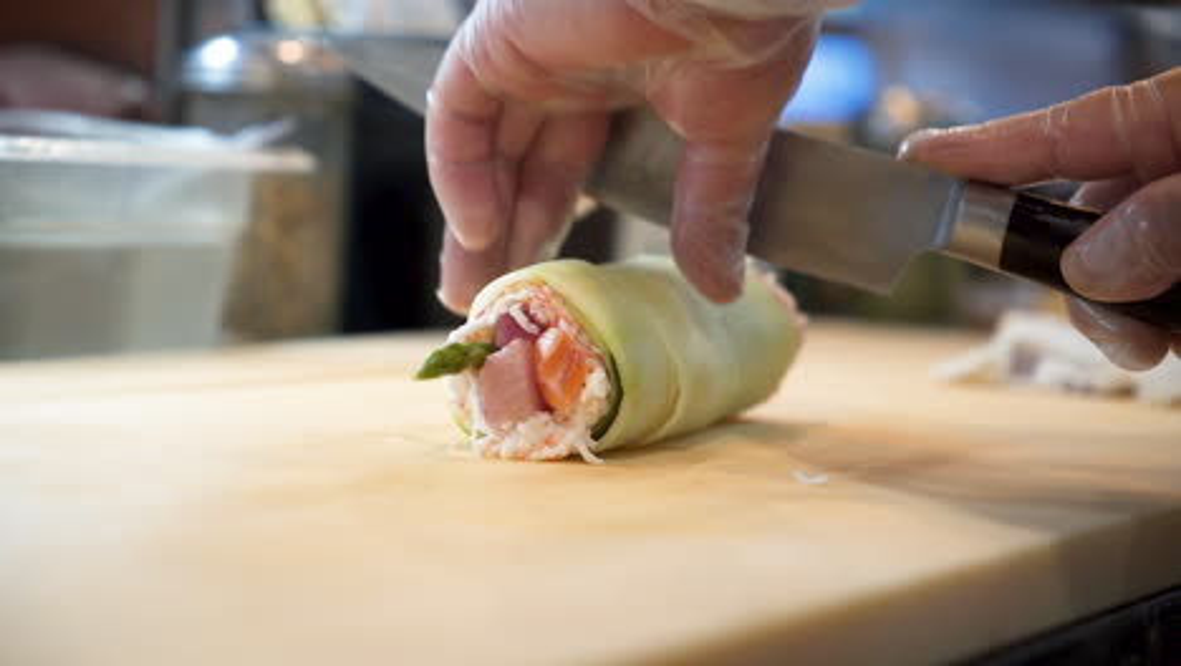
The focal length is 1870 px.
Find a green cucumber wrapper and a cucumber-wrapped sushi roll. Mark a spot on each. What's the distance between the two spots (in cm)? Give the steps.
Green cucumber wrapper: at (669, 341), depth ~ 54.4 cm
Cucumber-wrapped sushi roll: at (611, 359), depth ~ 52.6 cm
Offset across the image ~ 1.8 cm
Depth offset = 54.4 - 52.6 = 1.8 cm
Straight-line distance = sqrt(offset across the image**2 + depth offset**2) = sqrt(1.8**2 + 1.8**2) = 2.5 cm
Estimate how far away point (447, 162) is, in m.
0.566
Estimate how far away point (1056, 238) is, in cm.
51.0
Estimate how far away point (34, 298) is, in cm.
70.4
